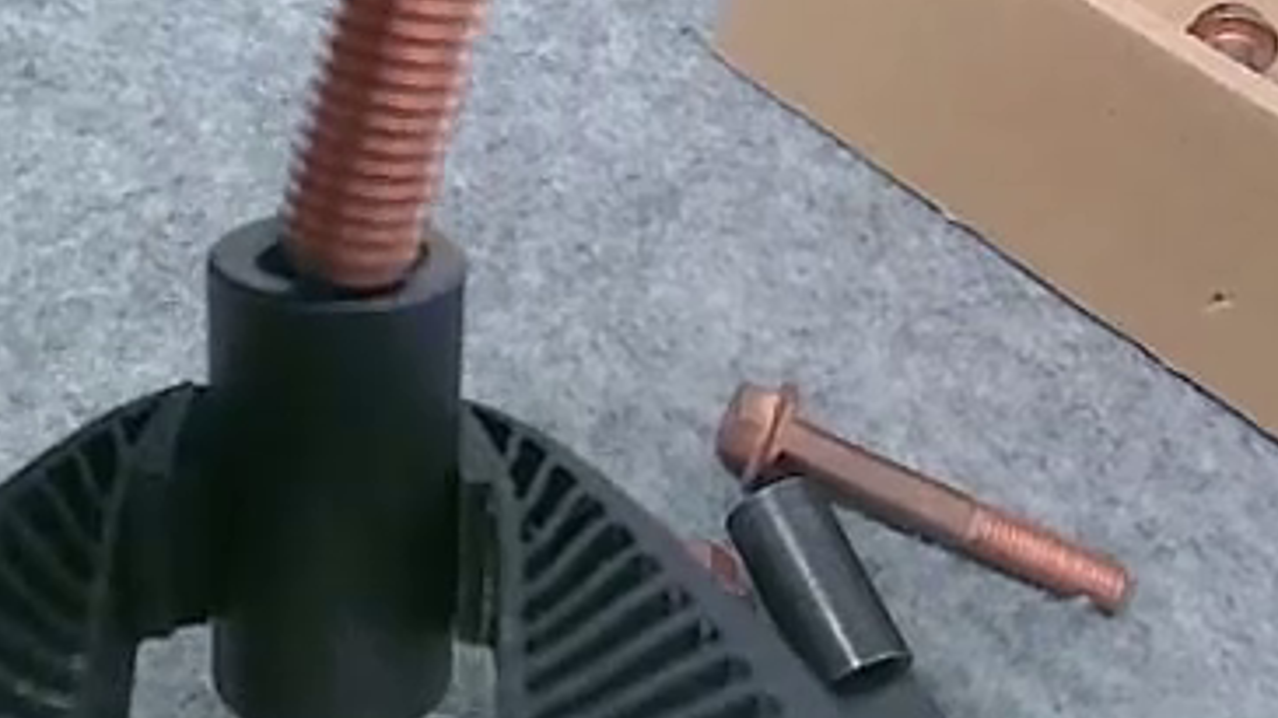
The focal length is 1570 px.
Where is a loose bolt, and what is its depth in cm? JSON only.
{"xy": [919, 506], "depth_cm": 28.3}
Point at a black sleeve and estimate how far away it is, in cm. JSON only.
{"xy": [330, 485], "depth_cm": 11.6}
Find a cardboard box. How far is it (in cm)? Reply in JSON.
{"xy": [1090, 152], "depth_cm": 30.8}
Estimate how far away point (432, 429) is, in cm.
11.8
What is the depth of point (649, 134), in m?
0.347
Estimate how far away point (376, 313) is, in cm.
11.2
